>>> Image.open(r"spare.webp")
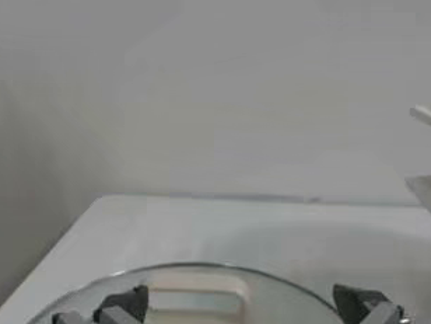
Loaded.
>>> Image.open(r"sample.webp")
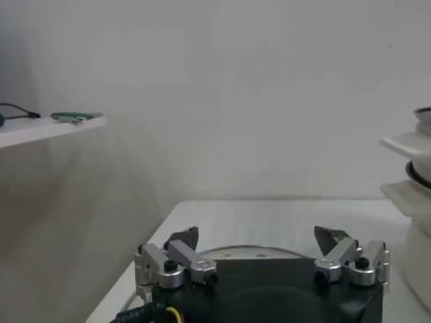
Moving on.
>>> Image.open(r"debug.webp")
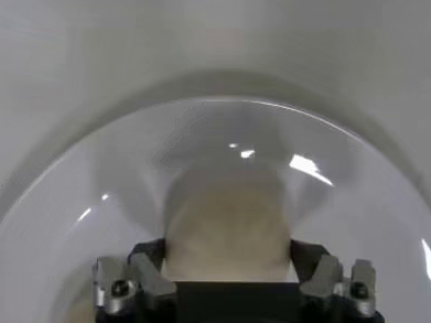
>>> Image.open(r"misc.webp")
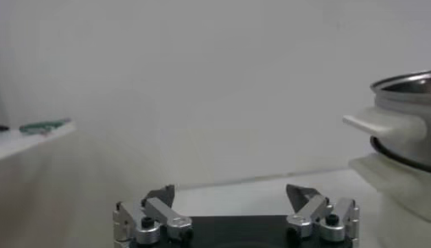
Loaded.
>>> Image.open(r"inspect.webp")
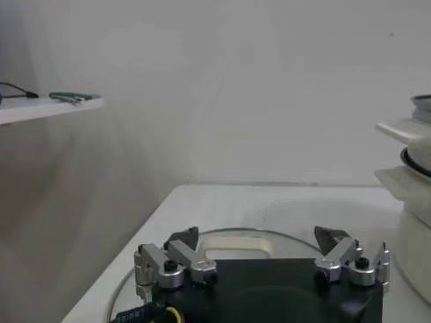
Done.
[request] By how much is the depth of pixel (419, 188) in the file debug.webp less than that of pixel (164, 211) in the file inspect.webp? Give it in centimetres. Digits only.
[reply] 30.9
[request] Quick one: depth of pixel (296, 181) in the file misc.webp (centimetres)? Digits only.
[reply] 62.0
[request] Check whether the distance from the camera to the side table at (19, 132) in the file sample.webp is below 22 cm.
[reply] no
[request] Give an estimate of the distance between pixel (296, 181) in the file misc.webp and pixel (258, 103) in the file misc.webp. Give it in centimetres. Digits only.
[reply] 19.2
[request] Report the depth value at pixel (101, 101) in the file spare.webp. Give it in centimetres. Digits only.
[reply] 67.4
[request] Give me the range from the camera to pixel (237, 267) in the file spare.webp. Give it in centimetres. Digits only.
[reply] 48.2
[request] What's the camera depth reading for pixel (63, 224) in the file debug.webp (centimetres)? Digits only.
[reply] 21.8
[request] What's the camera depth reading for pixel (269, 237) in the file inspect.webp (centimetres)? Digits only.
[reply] 44.7
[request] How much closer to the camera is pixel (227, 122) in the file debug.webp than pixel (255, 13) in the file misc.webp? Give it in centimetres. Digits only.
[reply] 36.8
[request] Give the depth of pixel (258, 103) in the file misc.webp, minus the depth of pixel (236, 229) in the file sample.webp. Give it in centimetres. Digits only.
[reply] 9.3
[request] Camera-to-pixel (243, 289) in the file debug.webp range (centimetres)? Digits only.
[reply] 15.9
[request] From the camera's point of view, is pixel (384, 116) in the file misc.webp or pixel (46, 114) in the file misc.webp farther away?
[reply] pixel (46, 114) in the file misc.webp
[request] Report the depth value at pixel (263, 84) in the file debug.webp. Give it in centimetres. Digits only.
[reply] 24.8
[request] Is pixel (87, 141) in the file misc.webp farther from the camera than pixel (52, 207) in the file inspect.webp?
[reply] no
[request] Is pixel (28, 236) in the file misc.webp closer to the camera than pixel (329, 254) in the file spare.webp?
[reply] no
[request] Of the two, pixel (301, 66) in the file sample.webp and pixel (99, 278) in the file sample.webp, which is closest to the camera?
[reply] pixel (301, 66) in the file sample.webp
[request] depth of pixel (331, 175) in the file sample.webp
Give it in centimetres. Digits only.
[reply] 62.9
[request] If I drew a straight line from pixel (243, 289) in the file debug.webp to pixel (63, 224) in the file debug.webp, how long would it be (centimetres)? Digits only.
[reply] 12.2
